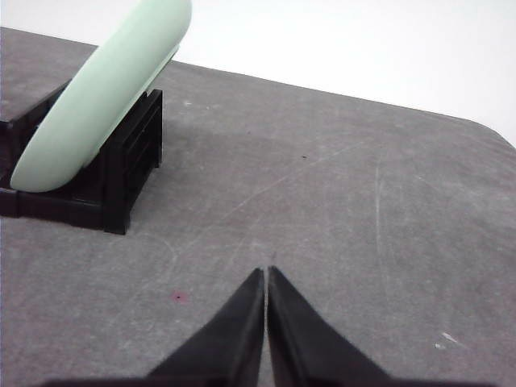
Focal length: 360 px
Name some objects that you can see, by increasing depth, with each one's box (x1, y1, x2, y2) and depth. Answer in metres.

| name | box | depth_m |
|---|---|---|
| light green plate | [10, 0, 192, 192] | 0.204 |
| black rack | [0, 82, 163, 235] | 0.274 |

